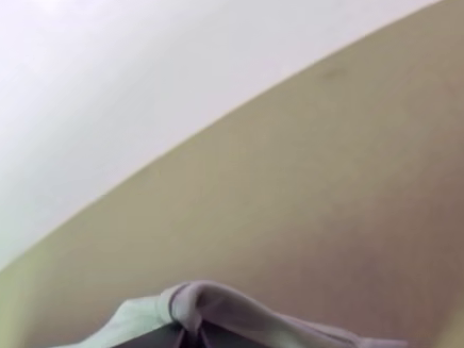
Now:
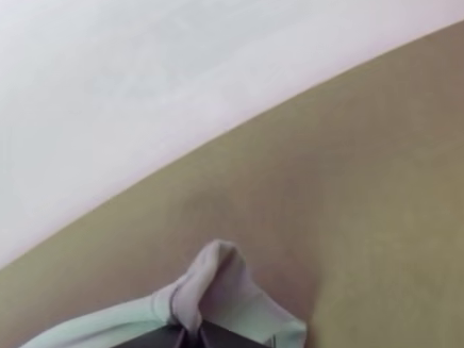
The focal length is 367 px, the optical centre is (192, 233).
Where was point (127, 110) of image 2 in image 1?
[294, 30]
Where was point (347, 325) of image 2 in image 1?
[413, 110]
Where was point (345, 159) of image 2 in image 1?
[411, 48]
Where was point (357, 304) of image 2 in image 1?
[418, 101]
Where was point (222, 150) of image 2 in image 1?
[348, 53]
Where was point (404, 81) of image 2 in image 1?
[445, 14]
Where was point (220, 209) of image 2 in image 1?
[347, 75]
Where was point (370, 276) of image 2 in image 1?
[424, 90]
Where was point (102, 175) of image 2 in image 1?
[278, 70]
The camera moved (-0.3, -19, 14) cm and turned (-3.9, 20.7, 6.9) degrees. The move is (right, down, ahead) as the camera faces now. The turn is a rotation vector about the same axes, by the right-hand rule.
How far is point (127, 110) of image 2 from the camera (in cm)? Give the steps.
In image 1: (294, 30)
Lens distortion: too large to triangulate
Depth by eye ≈ 23.3 cm
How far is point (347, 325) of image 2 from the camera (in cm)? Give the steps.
In image 1: (413, 110)
Lens distortion: too large to triangulate
Depth by eye ≈ 16.7 cm
